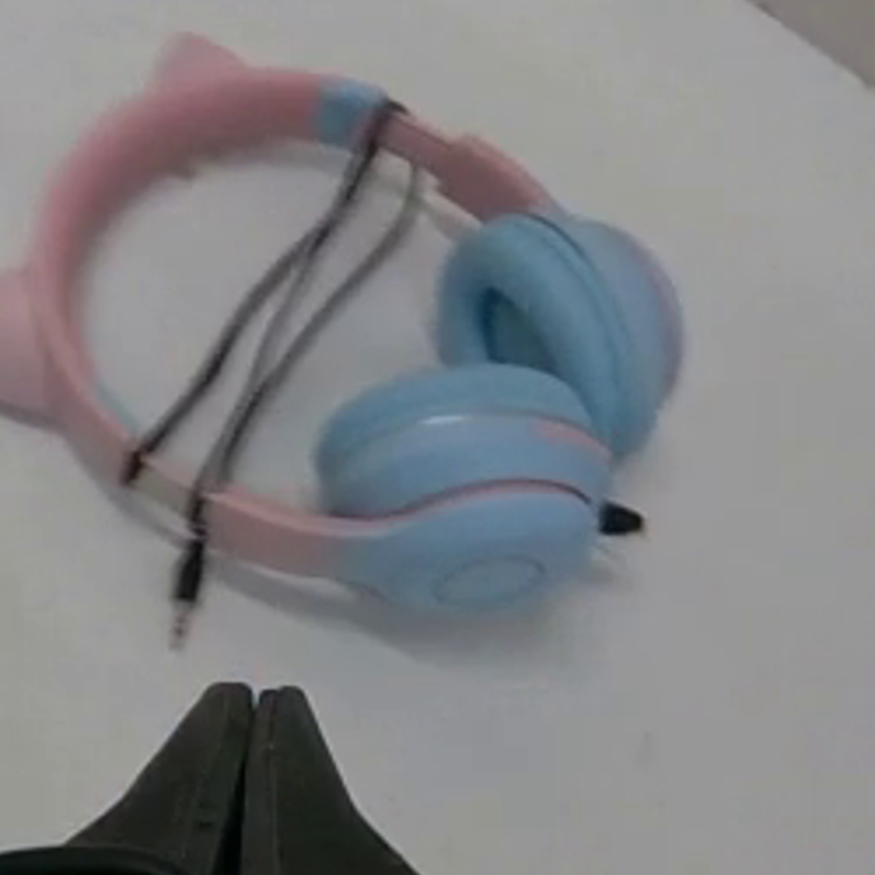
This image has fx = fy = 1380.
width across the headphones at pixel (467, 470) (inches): 8.5
